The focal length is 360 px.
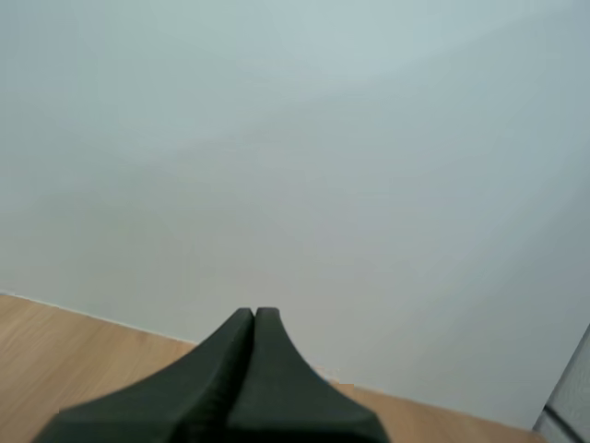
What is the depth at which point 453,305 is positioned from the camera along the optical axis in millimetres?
441

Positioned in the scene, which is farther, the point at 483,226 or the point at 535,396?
the point at 535,396

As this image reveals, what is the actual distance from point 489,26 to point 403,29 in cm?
9.0

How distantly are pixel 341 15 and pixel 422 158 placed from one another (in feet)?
0.56

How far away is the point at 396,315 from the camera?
0.44 meters

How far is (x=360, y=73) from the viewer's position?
37.0 cm

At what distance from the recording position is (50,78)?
36.1 centimetres

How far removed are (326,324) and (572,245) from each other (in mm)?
313

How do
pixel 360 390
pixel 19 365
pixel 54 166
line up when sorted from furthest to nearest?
pixel 360 390
pixel 54 166
pixel 19 365

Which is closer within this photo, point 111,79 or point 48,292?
point 111,79

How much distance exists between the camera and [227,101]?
0.37m

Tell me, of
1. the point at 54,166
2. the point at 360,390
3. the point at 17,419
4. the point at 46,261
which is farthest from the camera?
the point at 360,390

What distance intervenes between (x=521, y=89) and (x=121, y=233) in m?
0.47

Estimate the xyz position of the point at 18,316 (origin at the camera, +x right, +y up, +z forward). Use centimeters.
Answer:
(-31.1, -10.2, 39.6)

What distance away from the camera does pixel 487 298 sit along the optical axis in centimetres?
44.0

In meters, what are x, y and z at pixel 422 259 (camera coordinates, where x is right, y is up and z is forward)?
(0.149, -0.041, 0.424)

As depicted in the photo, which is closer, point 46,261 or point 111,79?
point 111,79

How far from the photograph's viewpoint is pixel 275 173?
39.3cm

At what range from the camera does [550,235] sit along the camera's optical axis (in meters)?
0.42

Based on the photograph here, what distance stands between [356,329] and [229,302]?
16.0 cm

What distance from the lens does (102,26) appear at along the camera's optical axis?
349 millimetres

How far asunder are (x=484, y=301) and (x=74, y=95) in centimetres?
52.2

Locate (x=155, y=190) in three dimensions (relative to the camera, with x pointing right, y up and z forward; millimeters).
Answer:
(-157, 38, 394)
